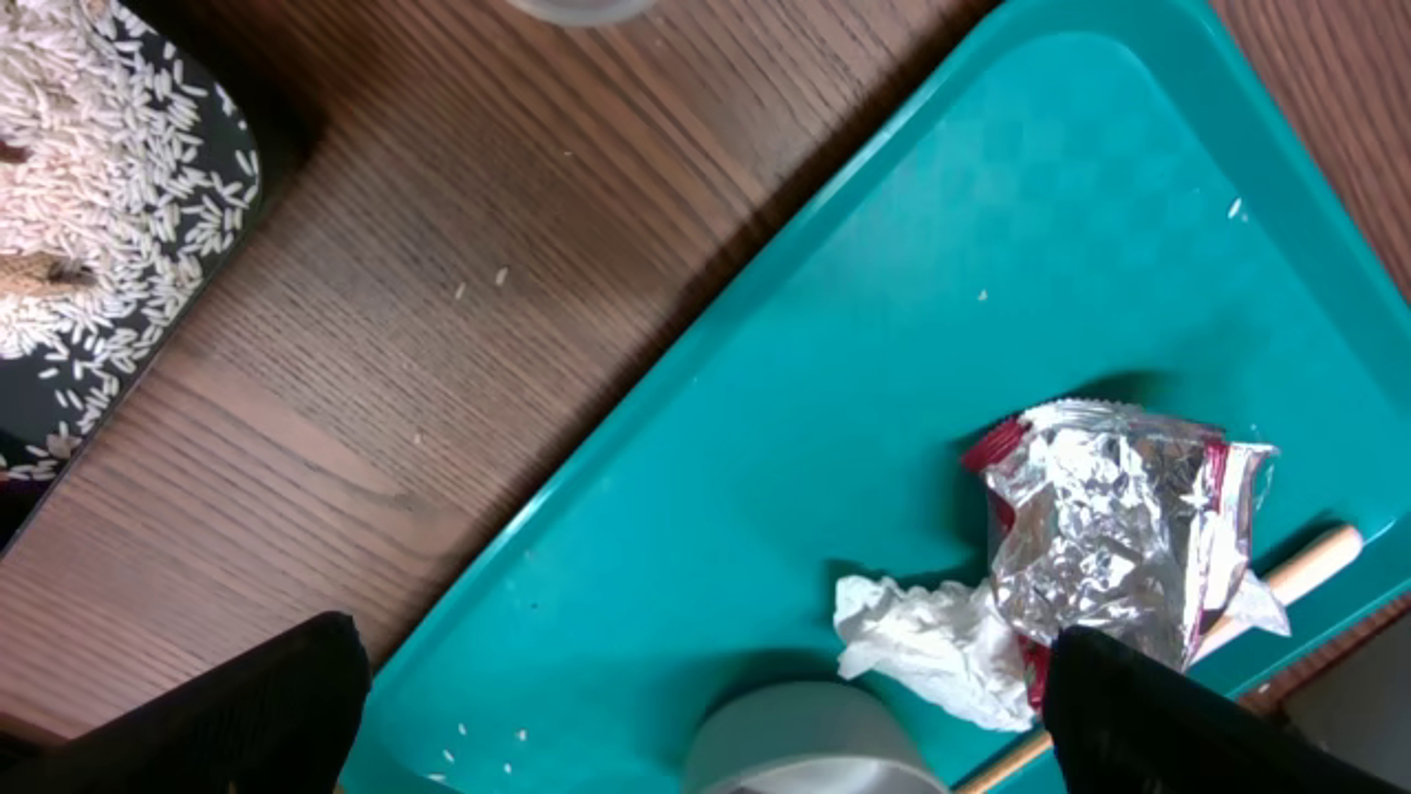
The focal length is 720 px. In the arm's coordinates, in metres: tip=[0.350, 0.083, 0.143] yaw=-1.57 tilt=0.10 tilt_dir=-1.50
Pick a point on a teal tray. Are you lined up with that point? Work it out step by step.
Teal tray: pixel (1081, 234)
Going straight down, the gripper lands at: (660, 299)
Error right in the image ≈ 0.134 m
Error up in the image ≈ 0.022 m
Image right, in the arm's axes = (cos(yaw), sin(yaw)) = (cos(-1.57), sin(-1.57)) = (0.001, -1.000)
Image up, in the arm's axes = (-sin(yaw), cos(yaw)) = (1.000, 0.001)
Move = error right · image right + error up · image up = 0.134 · (0.001, -1.000) + 0.022 · (1.000, 0.001) = (0.022, -0.134) m
New position = tip + move = (0.350, 0.083) + (0.022, -0.134) = (0.372, -0.051) m
Length of the move = √(0.022² + (-0.134)²) = 0.136 m
Lined up (within 0.02 m)? 0.136 ≥ 0.02, so no
